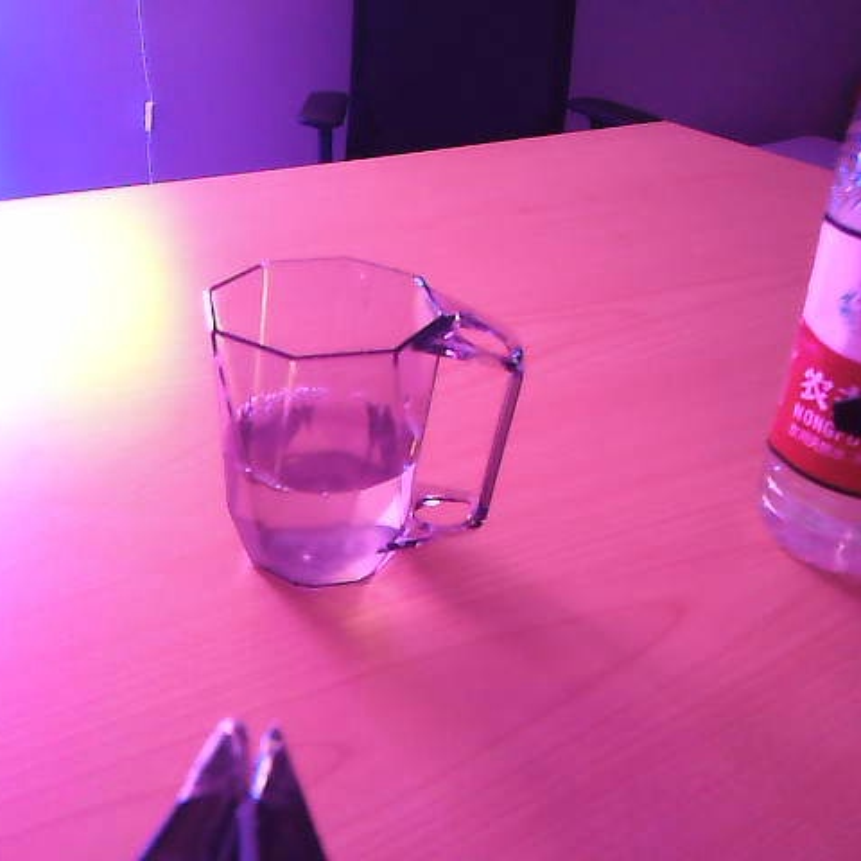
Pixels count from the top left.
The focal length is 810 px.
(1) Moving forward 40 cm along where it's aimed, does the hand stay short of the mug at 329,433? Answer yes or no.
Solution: no
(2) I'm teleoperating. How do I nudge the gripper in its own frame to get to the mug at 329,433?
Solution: 0.6 cm right, 4.9 cm down, 16.7 cm forward
